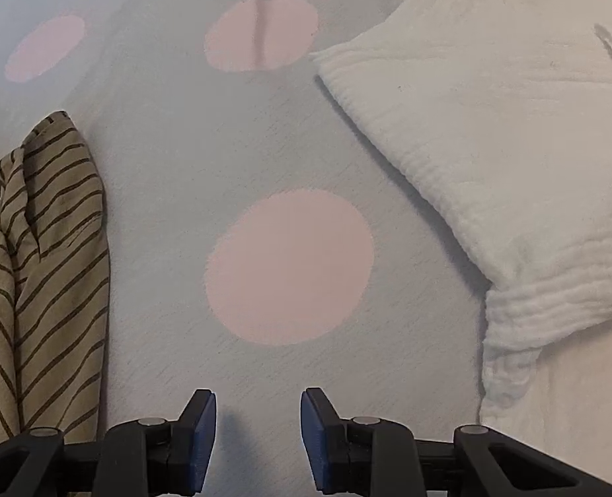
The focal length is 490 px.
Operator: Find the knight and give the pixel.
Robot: not visible
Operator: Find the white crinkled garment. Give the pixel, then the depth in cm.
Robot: <555, 121>, 22.6cm
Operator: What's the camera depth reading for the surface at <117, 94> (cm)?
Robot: 28.1cm
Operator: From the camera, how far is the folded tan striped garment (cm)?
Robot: 21.2cm
